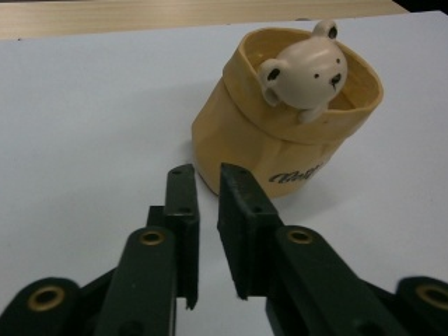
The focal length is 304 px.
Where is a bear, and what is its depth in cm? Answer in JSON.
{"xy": [306, 69], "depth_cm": 11.0}
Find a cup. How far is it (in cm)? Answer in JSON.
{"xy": [285, 116], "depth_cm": 13.1}
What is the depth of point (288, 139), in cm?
14.0
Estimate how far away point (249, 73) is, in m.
0.131
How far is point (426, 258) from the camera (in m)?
0.189
